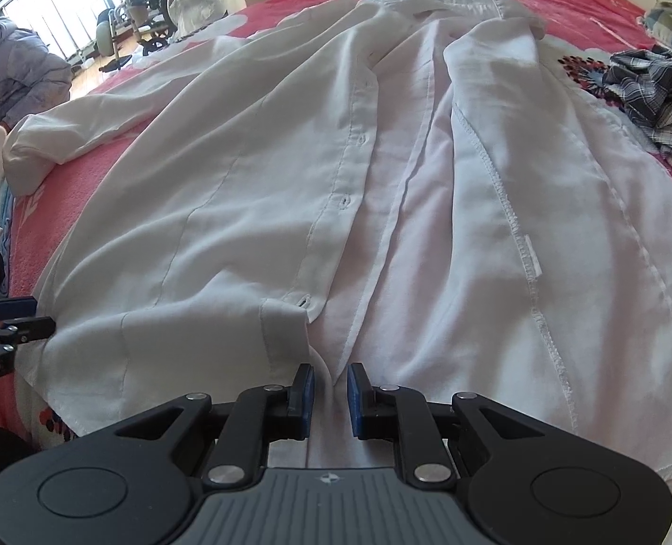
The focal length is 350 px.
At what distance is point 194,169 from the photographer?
0.25 metres

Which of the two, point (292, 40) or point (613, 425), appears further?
point (292, 40)

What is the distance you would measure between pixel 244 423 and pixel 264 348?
3.73 inches

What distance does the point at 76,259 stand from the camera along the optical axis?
0.22m

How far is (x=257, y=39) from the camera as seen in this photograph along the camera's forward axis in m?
0.30

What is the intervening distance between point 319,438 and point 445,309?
8.0cm

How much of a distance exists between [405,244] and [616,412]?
0.15 metres

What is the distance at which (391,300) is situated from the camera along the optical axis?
17.5 cm

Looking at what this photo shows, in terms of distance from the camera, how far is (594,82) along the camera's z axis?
286 millimetres

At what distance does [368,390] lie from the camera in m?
0.10

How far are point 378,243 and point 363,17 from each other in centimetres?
32.4

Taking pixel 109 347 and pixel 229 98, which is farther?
pixel 229 98

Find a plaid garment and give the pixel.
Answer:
(655, 92)

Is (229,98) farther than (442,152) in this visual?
Yes

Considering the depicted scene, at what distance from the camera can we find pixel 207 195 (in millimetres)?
238

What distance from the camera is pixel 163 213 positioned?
23.3 cm

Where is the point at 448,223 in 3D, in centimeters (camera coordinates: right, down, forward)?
(6.3, -2.8, 19.0)

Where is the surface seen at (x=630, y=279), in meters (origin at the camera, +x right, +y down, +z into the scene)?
(0.182, 0.002, 0.163)
